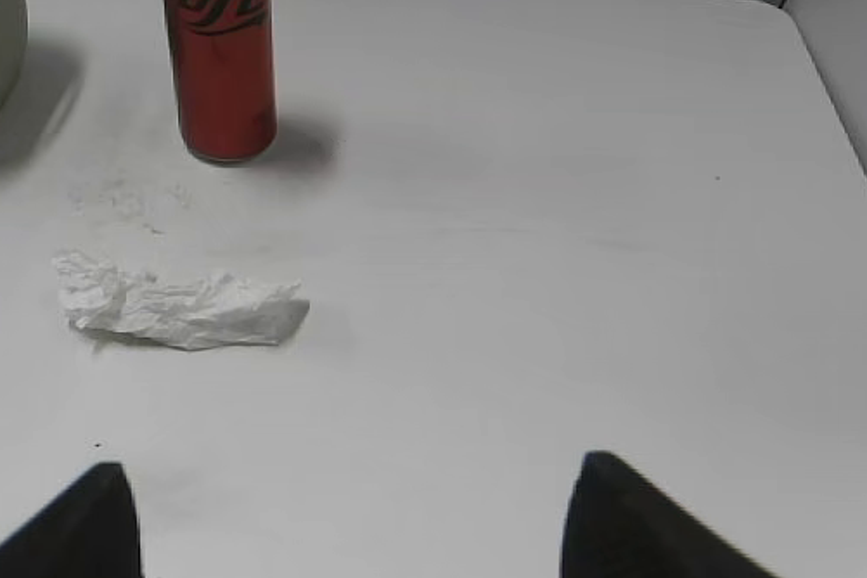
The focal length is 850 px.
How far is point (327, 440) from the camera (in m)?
0.364
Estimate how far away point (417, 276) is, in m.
0.431
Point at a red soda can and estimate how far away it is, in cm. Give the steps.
Location: (218, 57)
Opposite edges: (174, 66), (272, 62)
Span in pixels = sqrt((272 - 174)**2 + (66 - 62)**2) = 98 px
True span ~ 5.1 cm
Distance = focal length * true span / span in pixels = 850 * 5.1 / 98 = 44.2 cm
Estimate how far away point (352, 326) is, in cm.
40.8
